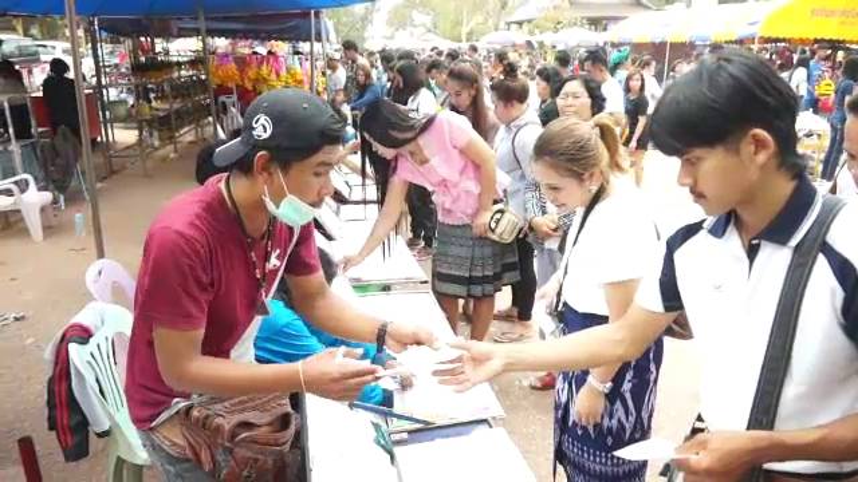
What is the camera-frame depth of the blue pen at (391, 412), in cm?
175.3
